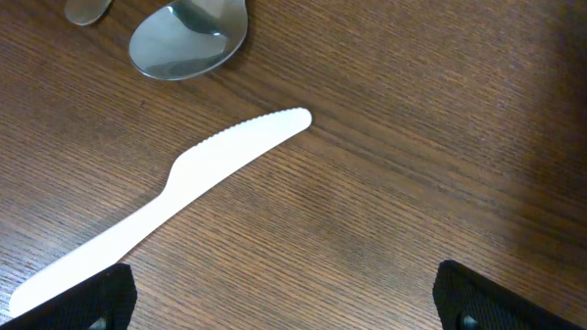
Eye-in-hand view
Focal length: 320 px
the depth at the spot at (341, 275)? [inches]

~6.2 inches

How far away from the viewer does the spot at (524, 258) sit? [inches]

~6.3 inches

Is the separation between the spot at (177, 173) and the camera under 10 inches? Answer yes or no.

yes

What's the z-distance of the spot at (245, 134) from the camera? [inches]

~6.3 inches

Is the spot at (272, 214) more than 14 inches from where the picture was taken? Answer yes or no.

no

Camera-to-spot at (310, 105) range? [inches]

~6.4 inches

What distance is the spot at (232, 32) from the camera at? [inches]

~6.4 inches

Give an estimate of the distance between the spot at (245, 134) and the spot at (272, 214). [inches]

~1.7 inches

